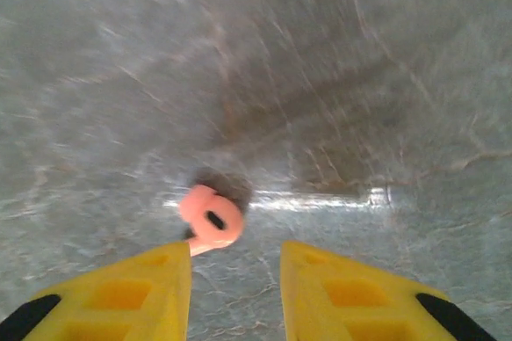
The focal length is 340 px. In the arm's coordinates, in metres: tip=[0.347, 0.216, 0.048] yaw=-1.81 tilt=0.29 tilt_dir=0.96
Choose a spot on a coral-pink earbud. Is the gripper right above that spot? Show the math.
Coral-pink earbud: pixel (214, 218)
Where the gripper would land: (254, 210)
Error right in the image ≈ -0.012 m
Error up in the image ≈ 0.001 m
Image right, in the arm's axes = (cos(yaw), sin(yaw)) = (cos(-1.81), sin(-1.81)) = (-0.237, -0.972)
Image up, in the arm's axes = (-sin(yaw), cos(yaw)) = (0.972, -0.237)
Move = error right · image right + error up · image up = -0.012 · (-0.237, -0.972) + 0.001 · (0.972, -0.237) = (0.004, 0.011) m
New position = tip + move = (0.347, 0.216) + (0.004, 0.011) = (0.351, 0.227) m
Distance to move = √(0.004² + 0.011²) = 0.012 m
Lined up (within 0.02 m)? 0.012 < 0.02, so yes
